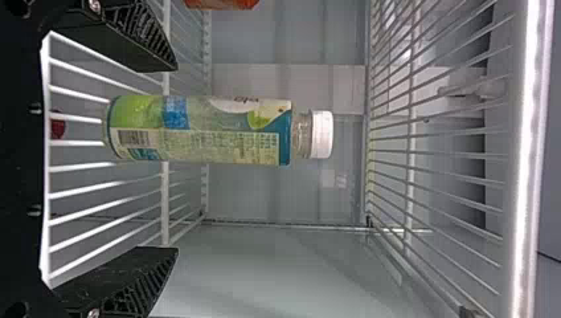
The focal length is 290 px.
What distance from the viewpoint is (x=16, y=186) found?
0.070m

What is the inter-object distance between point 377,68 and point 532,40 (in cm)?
32.3

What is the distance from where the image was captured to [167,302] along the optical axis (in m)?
0.238

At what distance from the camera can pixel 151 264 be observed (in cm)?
15.3

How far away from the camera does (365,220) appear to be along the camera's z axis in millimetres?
480

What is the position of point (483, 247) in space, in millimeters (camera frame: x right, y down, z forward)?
(278, 125, 399)

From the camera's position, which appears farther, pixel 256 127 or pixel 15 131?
pixel 256 127

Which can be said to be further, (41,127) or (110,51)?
(110,51)

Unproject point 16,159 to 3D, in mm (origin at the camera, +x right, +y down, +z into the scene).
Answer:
(-66, 0, 71)

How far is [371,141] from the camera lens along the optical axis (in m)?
0.474

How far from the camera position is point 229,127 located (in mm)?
218

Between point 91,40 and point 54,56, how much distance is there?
0.503 metres

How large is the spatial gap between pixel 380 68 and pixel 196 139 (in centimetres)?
35.1

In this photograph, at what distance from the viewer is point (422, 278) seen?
0.982 ft

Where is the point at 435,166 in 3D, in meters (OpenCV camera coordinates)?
(0.265, 0.015, 0.502)

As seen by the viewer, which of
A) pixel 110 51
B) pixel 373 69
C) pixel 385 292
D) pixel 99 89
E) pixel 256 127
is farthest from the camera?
pixel 99 89

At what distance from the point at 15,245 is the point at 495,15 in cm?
61.6

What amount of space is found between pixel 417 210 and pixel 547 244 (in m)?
0.174

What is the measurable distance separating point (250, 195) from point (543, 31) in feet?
1.453

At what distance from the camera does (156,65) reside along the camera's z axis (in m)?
0.180

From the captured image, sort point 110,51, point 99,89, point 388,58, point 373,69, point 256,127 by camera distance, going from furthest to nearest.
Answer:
point 99,89
point 373,69
point 388,58
point 256,127
point 110,51

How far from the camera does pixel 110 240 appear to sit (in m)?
0.390

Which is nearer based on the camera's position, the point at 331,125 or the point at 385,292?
the point at 331,125
